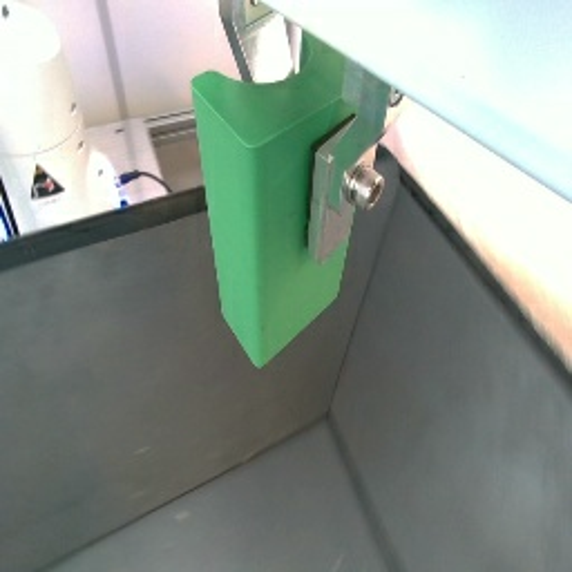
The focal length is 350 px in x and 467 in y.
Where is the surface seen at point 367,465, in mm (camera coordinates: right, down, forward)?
(96, 145, 379)

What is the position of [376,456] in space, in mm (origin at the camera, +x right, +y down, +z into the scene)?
(105, 136, 376)

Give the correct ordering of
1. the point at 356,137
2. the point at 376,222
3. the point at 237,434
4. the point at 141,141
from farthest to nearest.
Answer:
the point at 141,141, the point at 376,222, the point at 237,434, the point at 356,137

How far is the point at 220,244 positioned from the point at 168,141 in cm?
63.2

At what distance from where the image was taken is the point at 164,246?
1.096 feet

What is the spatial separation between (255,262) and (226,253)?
0.070 ft

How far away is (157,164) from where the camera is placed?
63.0 cm

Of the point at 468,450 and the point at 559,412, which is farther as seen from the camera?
the point at 468,450

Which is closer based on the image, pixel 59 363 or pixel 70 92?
pixel 59 363

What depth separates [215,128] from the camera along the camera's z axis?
12.0 centimetres

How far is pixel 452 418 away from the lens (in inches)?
13.42

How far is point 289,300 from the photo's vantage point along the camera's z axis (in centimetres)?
16.9

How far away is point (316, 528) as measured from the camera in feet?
1.193

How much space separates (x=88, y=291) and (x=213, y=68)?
0.627m

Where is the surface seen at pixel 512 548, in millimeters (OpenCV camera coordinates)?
(198, 166, 295)

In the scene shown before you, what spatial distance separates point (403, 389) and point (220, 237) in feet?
0.941

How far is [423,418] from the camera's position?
356 mm

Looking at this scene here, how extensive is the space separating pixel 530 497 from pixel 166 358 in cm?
33.8

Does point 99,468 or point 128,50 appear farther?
point 128,50

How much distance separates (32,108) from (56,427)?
0.259 metres

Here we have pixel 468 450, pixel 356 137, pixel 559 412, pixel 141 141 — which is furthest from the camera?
pixel 141 141

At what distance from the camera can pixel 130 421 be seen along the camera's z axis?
0.337 m

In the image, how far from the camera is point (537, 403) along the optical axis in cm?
30.4
